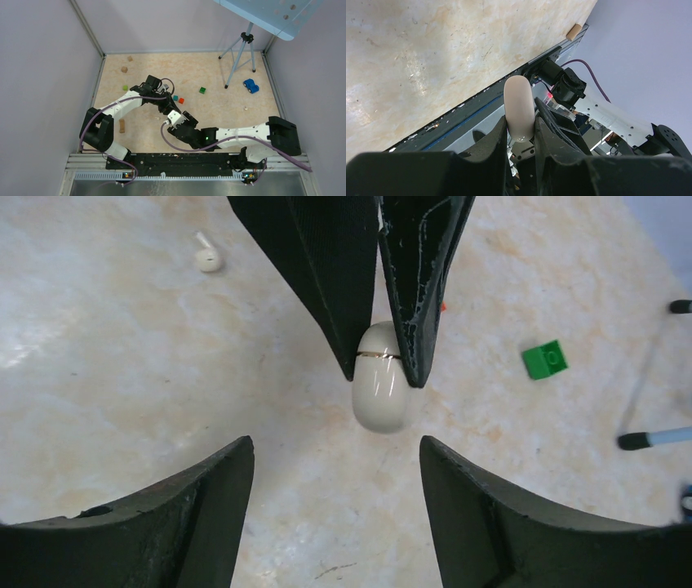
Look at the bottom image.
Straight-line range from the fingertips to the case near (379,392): 3.4 centimetres.
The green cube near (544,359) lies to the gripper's right.
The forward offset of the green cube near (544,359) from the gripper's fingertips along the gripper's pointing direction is 16.6 centimetres.
